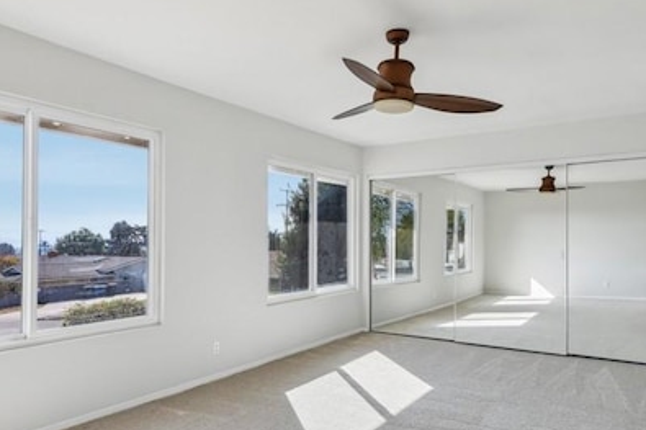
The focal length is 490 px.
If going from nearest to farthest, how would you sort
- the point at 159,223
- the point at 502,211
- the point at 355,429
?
the point at 355,429, the point at 159,223, the point at 502,211

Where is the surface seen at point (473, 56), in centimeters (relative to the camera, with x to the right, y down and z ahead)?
(112, -117, 367)

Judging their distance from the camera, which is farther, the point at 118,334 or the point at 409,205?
the point at 409,205

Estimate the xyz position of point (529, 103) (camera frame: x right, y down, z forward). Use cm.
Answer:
(204, -109, 485)

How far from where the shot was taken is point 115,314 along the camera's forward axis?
3911mm

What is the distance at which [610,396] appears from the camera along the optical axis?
395cm

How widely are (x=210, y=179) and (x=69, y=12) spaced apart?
188 centimetres

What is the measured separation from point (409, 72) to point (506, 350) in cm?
380

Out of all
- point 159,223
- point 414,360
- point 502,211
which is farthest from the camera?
point 502,211

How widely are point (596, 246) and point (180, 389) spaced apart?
4704 millimetres

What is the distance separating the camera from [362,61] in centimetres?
370

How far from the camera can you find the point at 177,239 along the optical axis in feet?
14.1

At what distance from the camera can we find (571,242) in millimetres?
5672

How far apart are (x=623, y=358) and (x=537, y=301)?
116cm

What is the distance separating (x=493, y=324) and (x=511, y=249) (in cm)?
100

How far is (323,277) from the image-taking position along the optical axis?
6.23 metres

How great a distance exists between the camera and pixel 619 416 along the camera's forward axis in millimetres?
3507

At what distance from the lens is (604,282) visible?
549cm

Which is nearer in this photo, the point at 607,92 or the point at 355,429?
the point at 355,429

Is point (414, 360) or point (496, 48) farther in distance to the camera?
point (414, 360)

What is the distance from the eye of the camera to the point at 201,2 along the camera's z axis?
114 inches

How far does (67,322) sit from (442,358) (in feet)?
12.0

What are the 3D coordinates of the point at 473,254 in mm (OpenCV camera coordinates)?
(2044, 541, 6576)
